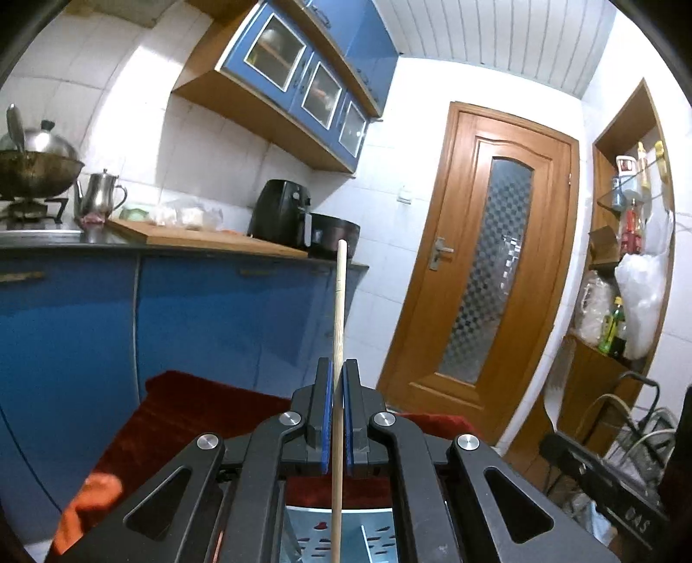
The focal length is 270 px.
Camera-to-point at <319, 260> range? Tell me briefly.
About 1.01 m.
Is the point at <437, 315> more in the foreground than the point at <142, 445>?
No
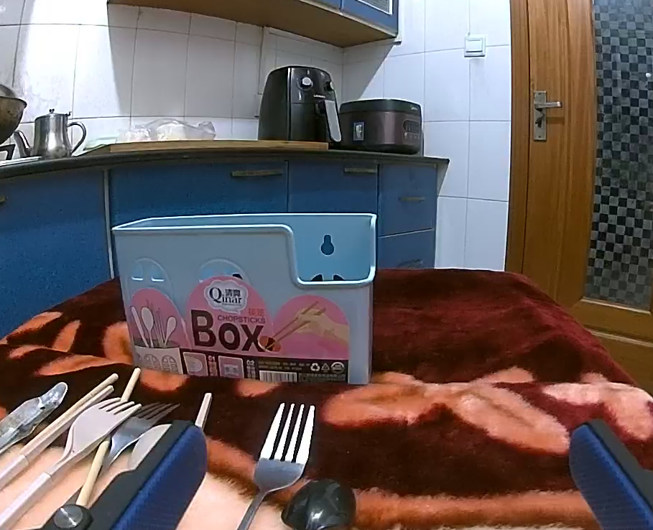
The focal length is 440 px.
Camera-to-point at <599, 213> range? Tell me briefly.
About 1.27 m.
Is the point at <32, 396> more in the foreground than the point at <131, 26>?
Yes
